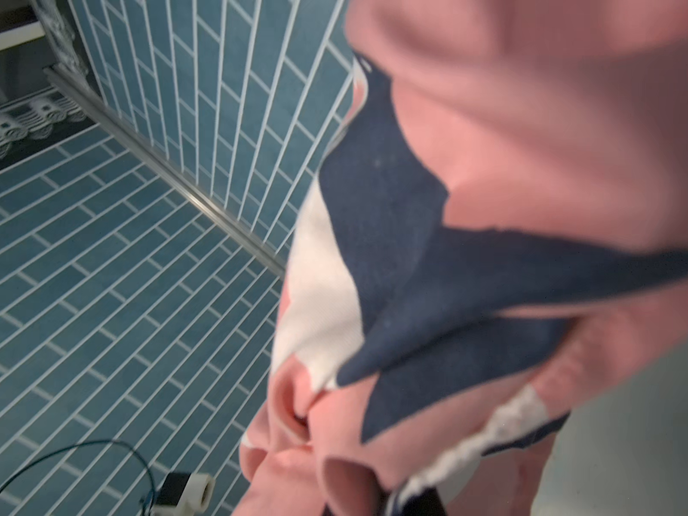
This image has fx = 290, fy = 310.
Which one's nearer, pixel (121, 173) or pixel (114, 456)? Format: JSON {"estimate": "pixel (114, 456)"}
closest to cam between pixel (142, 51) and pixel (83, 241)? Format: JSON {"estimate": "pixel (142, 51)"}
Camera-to-pixel (35, 375) range in centimetres? A rough figure will do. Format: JSON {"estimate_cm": 59}
